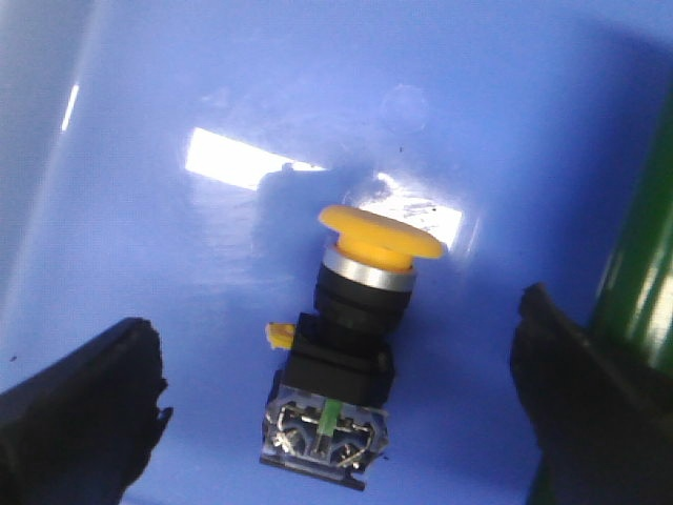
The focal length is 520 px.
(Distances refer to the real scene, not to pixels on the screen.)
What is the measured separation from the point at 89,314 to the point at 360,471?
0.102 meters

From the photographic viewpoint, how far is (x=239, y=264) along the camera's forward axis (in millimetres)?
175

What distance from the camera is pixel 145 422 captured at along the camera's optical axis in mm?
106

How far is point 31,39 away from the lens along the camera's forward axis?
0.504ft

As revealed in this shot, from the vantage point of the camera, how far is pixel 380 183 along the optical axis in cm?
17.3

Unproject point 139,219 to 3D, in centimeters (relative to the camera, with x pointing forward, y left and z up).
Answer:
(17.4, 6.6, 0.4)

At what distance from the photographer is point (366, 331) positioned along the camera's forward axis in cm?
14.8

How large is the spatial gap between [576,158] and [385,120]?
63 millimetres

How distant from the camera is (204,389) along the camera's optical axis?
0.584 ft

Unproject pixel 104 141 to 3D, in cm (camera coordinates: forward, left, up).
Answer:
(17.2, 7.7, 3.0)

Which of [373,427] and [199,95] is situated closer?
[373,427]

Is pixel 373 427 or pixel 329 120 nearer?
pixel 373 427

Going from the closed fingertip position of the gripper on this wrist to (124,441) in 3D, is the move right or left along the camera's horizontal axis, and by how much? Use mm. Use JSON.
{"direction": "left", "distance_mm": 39}

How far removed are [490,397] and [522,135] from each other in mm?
88

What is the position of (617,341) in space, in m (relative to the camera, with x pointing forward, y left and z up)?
(0.123, -0.066, -0.026)

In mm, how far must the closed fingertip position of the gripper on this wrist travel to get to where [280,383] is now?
39

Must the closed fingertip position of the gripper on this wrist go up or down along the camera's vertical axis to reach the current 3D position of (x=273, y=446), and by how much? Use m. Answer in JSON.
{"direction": "down", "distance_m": 0.029}

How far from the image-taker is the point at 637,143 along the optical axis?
16.7cm

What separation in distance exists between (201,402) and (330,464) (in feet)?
0.175

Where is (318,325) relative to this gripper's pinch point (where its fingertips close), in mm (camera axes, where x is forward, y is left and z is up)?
(38, 5, 5)

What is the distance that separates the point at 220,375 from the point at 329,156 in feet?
0.273

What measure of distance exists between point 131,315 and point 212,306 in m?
0.027

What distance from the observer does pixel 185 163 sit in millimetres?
173

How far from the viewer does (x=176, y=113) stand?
172 mm
